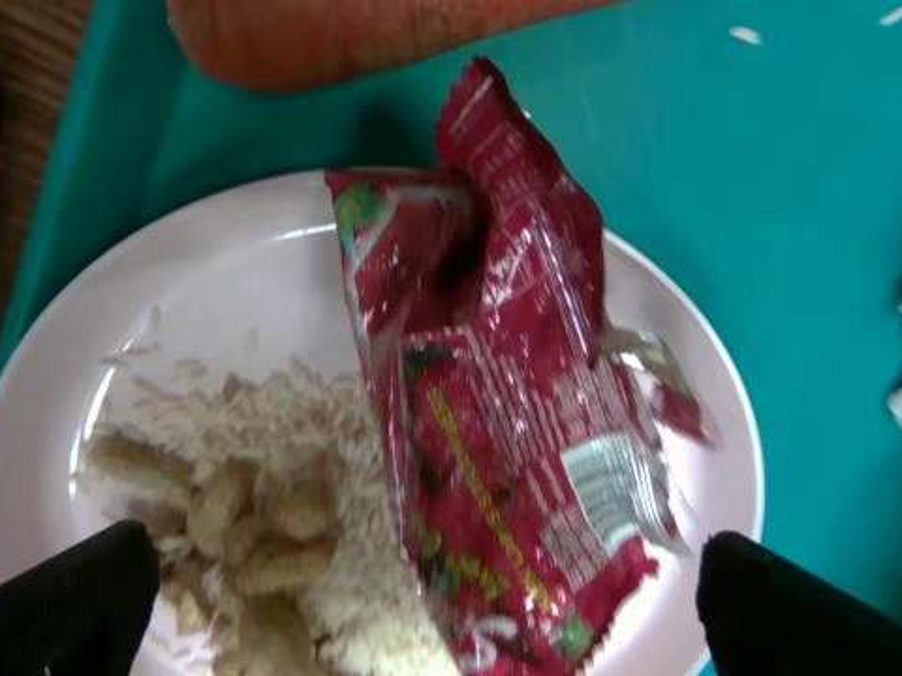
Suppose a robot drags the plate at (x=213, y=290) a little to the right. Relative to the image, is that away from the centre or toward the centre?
toward the centre
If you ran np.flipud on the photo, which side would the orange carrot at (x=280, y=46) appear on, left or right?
left
